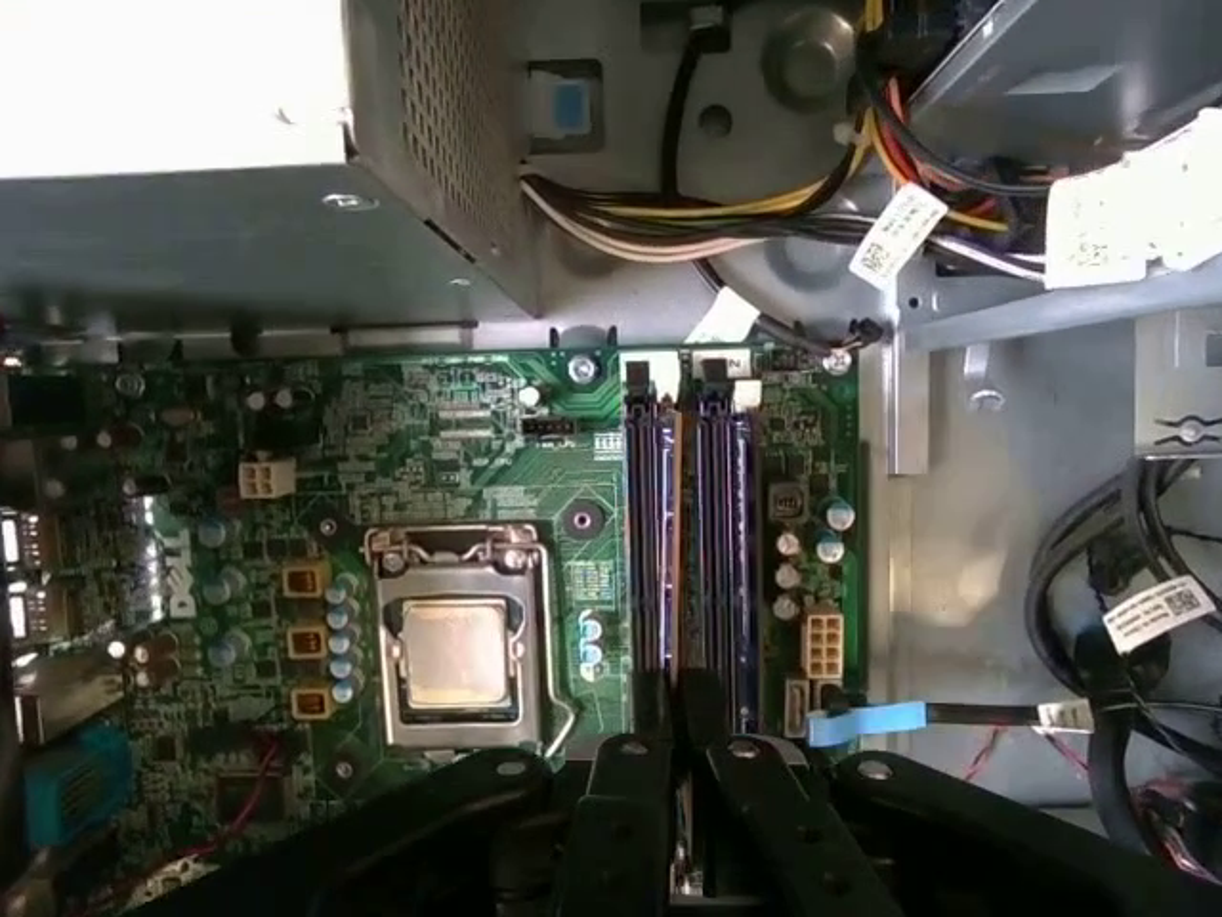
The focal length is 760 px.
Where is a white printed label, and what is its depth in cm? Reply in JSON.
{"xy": [913, 211], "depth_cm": 18.2}
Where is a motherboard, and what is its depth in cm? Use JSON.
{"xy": [316, 577], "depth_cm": 21.6}
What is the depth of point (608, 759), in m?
0.114
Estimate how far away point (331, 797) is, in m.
0.230
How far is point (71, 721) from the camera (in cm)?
21.2
